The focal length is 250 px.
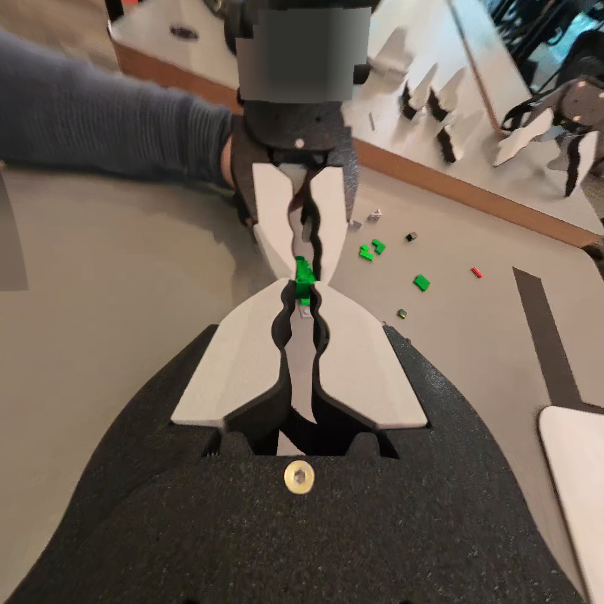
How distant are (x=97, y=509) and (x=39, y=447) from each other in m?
0.17

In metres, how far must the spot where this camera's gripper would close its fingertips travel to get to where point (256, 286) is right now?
0.10

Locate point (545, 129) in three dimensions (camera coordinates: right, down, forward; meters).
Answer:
(0.365, -0.259, 0.380)

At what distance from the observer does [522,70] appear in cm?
260.0

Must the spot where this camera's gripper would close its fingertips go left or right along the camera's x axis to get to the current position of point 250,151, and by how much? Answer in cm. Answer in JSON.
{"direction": "left", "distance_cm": 3.5}

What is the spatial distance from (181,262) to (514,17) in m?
4.85

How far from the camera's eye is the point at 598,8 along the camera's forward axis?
1795 mm

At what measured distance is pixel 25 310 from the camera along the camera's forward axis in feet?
0.59

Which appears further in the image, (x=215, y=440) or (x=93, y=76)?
(x=93, y=76)

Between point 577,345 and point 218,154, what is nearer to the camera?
point 218,154

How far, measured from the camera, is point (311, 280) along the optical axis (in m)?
0.19

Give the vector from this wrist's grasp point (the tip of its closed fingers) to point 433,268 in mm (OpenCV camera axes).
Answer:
(162, -32, 170)

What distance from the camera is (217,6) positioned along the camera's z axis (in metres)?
0.36

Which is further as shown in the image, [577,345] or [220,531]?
[577,345]

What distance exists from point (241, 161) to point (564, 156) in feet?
1.85

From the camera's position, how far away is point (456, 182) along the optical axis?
365 mm

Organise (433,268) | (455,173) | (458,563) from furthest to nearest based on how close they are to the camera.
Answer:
(455,173), (433,268), (458,563)

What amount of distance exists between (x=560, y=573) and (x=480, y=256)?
1.257ft

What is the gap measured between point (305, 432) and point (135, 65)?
1.452ft

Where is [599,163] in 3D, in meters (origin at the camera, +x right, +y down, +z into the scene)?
(3.042, -1.417, 2.592)

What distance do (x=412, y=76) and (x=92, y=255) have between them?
60.3 centimetres

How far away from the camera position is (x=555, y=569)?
0.04 m

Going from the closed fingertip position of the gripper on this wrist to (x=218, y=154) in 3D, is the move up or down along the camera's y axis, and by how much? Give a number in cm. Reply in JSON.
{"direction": "up", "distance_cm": 12.0}

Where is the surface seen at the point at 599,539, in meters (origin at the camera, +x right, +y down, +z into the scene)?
(0.253, 0.202, 0.215)

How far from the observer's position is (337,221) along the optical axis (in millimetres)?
188

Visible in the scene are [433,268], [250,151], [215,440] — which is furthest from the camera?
[433,268]

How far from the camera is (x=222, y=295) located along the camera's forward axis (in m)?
0.23
